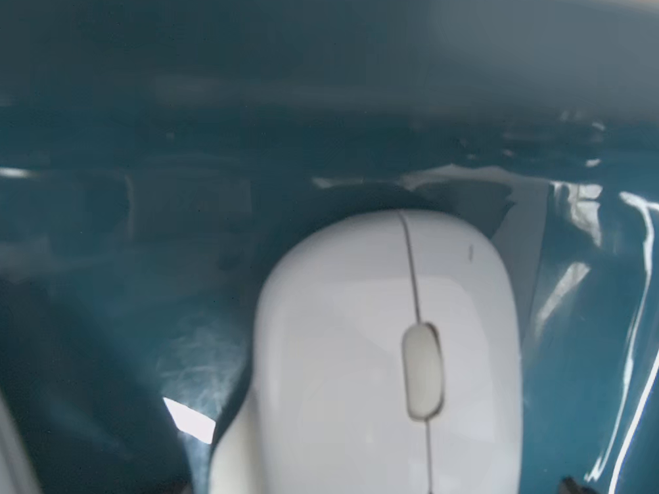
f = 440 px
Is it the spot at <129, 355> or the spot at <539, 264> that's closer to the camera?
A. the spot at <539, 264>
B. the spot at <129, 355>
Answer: B. the spot at <129, 355>
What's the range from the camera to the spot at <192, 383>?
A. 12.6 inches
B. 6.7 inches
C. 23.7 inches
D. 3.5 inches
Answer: D. 3.5 inches
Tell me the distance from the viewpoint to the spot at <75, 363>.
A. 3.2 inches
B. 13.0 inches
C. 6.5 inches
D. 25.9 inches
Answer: A. 3.2 inches
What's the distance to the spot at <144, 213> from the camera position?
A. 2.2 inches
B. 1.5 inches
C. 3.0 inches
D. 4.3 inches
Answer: C. 3.0 inches
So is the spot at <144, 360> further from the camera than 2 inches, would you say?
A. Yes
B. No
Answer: A. Yes
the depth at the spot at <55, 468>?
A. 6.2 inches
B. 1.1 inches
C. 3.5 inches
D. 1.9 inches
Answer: C. 3.5 inches
